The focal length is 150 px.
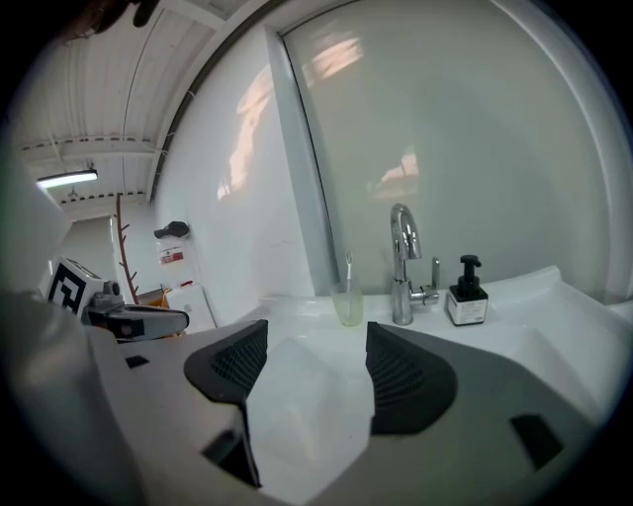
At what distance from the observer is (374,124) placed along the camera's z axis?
0.422 m

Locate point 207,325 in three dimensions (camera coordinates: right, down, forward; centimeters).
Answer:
(-87.7, 60.5, 95.8)

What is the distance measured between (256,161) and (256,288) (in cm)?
52.1

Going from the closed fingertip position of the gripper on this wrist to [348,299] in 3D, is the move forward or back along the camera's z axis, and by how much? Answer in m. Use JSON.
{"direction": "forward", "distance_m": 0.242}

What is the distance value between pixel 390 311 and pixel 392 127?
587mm

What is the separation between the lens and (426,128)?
345 mm

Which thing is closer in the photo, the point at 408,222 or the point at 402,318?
the point at 408,222

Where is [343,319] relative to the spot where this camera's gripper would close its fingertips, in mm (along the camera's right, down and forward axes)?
(75, 125, 250)

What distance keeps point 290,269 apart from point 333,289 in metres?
0.188

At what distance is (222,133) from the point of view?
600mm

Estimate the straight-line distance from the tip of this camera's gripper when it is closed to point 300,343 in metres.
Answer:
0.318

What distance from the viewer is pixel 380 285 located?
20.13 inches

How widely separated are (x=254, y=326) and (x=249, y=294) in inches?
26.18

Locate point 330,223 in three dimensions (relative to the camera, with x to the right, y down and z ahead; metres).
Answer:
(0.053, -0.102, 0.572)

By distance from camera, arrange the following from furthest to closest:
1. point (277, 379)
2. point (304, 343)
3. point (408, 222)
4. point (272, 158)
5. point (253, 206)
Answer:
1. point (253, 206)
2. point (272, 158)
3. point (304, 343)
4. point (277, 379)
5. point (408, 222)

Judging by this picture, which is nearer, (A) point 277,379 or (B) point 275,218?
(A) point 277,379

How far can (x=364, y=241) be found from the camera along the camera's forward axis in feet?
1.703

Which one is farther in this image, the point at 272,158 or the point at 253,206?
the point at 253,206

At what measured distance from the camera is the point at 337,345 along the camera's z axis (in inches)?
12.62

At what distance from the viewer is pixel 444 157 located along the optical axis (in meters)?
0.342

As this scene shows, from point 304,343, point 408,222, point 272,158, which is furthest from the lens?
point 272,158

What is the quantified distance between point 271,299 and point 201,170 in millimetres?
939

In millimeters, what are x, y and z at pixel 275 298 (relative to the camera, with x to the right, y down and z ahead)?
(-158, 186, 539)

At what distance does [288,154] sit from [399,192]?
1.266ft

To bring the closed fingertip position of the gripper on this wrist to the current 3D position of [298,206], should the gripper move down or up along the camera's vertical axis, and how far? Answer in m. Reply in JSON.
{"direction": "up", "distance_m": 0.191}

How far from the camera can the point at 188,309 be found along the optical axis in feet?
2.851

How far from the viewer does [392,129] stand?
1.313ft
